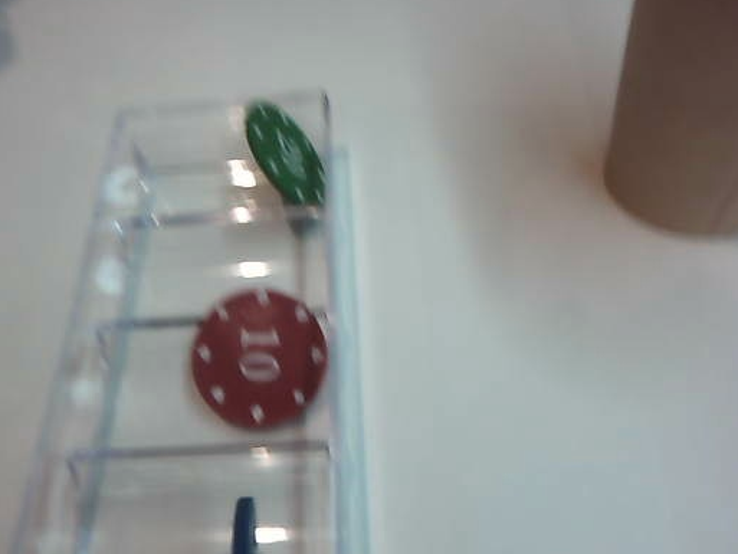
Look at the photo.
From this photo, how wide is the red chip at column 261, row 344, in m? 0.041
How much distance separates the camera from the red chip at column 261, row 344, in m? 0.193
